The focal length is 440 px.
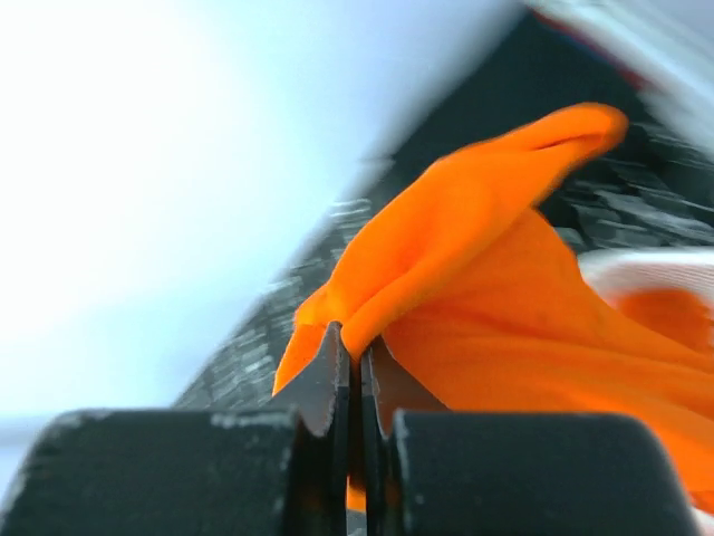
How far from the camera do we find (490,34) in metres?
0.57

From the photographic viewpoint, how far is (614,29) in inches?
17.21

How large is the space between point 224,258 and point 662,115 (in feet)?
2.07

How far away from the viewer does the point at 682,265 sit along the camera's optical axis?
369mm

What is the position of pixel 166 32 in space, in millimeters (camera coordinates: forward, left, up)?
(435, 196, 241)

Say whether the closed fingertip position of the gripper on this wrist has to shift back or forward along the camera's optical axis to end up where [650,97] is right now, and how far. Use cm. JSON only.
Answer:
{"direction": "forward", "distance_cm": 24.0}

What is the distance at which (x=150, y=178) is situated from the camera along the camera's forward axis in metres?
0.56

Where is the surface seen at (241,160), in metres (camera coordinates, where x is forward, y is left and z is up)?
(0.593, 0.163, 0.153)

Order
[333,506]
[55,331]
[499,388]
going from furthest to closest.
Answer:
[55,331] → [499,388] → [333,506]

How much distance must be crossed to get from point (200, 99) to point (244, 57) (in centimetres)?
7.2

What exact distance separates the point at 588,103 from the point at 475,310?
356 millimetres

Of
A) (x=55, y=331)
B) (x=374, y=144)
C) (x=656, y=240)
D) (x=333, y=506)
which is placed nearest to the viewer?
(x=333, y=506)

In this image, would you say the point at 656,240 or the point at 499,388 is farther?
the point at 656,240

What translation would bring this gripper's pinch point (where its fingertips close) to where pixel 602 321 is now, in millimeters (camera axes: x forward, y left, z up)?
(25, -99, 0)

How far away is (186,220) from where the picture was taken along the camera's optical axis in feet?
2.11

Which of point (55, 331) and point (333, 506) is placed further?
point (55, 331)

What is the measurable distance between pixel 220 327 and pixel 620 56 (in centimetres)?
81.2

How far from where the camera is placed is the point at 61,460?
3.2 centimetres

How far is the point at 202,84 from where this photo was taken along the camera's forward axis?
19.29 inches

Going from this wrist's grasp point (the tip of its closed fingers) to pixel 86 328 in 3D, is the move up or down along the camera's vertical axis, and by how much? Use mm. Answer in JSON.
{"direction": "down", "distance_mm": 79}

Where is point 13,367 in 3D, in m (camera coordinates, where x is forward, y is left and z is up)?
(0.775, 0.624, -0.171)

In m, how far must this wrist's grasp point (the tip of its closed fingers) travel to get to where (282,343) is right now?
0.71

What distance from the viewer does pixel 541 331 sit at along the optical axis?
168mm

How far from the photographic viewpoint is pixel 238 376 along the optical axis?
93.0 centimetres

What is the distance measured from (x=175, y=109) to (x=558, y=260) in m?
0.48

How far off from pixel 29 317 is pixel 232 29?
1.843ft

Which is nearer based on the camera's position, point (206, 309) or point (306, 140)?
point (306, 140)
